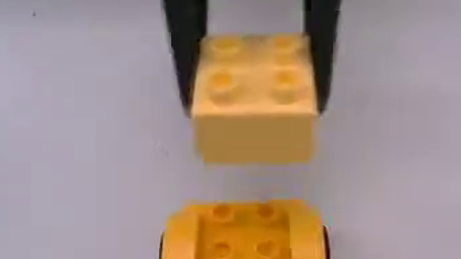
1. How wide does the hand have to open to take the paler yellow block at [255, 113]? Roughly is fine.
0.03 meters
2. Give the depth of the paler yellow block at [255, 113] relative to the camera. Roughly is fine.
0.13 meters
